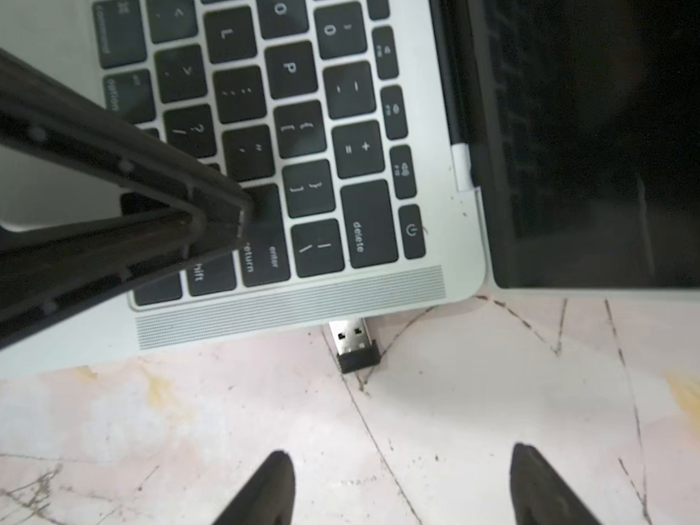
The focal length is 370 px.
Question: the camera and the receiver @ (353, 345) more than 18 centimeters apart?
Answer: no

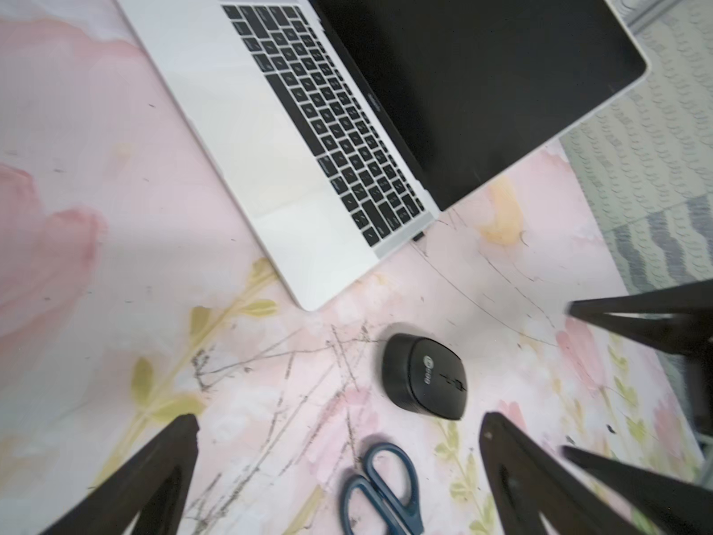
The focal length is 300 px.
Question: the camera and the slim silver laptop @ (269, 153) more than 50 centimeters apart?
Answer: no

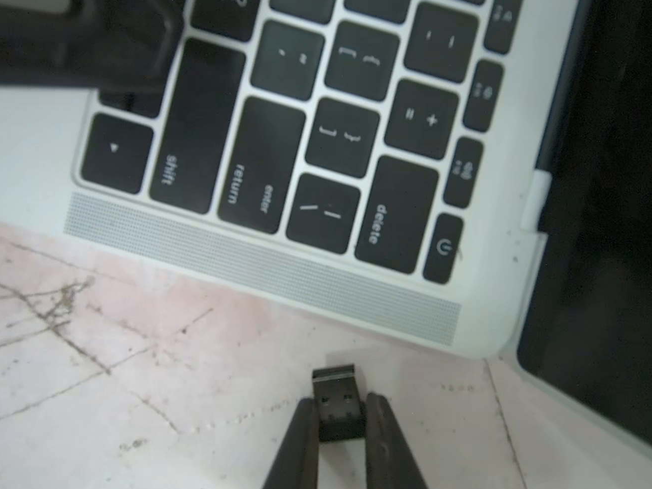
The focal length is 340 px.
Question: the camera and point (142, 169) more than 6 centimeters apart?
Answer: yes

